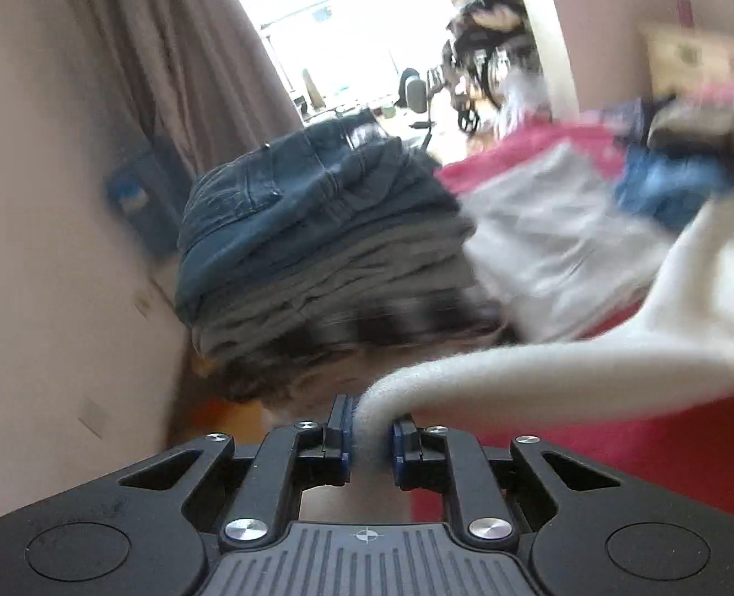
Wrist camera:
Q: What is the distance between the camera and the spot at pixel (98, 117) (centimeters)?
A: 114.9 cm.
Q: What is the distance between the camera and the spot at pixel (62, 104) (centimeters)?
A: 96.6 cm.
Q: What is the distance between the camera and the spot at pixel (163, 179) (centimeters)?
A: 126.5 cm.
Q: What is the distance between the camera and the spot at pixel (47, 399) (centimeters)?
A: 76.7 cm.
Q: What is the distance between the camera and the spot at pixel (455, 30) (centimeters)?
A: 174.1 cm.
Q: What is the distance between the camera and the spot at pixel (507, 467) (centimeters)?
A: 8.6 cm.
